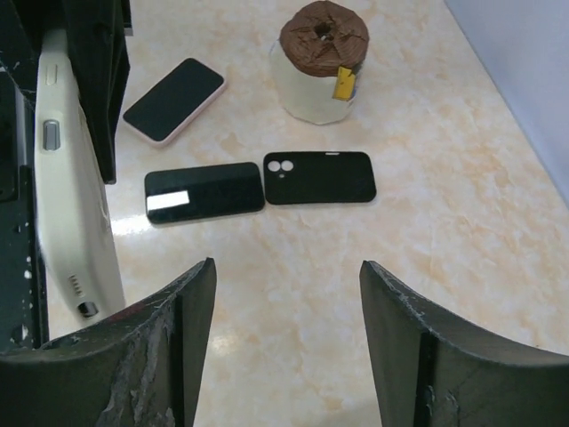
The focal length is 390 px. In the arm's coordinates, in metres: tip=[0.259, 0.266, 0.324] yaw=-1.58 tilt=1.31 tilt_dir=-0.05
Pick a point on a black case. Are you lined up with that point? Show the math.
Black case: at (331, 177)
Going straight down, the gripper lands at: (249, 352)
Error right in the picture ~ 0.098 m
Error up in the picture ~ 0.230 m
Picture right, in the arm's axes = (cos(yaw), sin(yaw)) = (cos(-1.58), sin(-1.58)) = (-0.009, -1.000)
Picture up, in the arm's axes = (-sin(yaw), cos(yaw)) = (1.000, -0.009)
Move = error right * picture right + error up * picture up = 0.098 * (-0.009, -1.000) + 0.230 * (1.000, -0.009) = (0.229, -0.100) m
New position = tip + move = (0.259, 0.266) + (0.229, -0.100) = (0.488, 0.166) m
Length of the move = sqrt(0.229**2 + (-0.100)**2) = 0.250 m
Lined up (within 0.02 m)? 0.250 >= 0.02, so no
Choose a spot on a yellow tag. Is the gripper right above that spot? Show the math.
Yellow tag: at (347, 77)
Going straight down, the gripper lands at: (249, 352)
Error right in the picture ~ 0.099 m
Error up in the picture ~ 0.321 m
Picture right, in the arm's axes = (cos(yaw), sin(yaw)) = (cos(-1.58), sin(-1.58)) = (-0.009, -1.000)
Picture up, in the arm's axes = (-sin(yaw), cos(yaw)) = (1.000, -0.009)
Move = error right * picture right + error up * picture up = 0.099 * (-0.009, -1.000) + 0.321 * (1.000, -0.009) = (0.320, -0.102) m
New position = tip + move = (0.259, 0.266) + (0.320, -0.102) = (0.579, 0.164) m
Length of the move = sqrt(0.320**2 + (-0.102)**2) = 0.336 m
Lined up (within 0.02 m)? 0.336 >= 0.02, so no
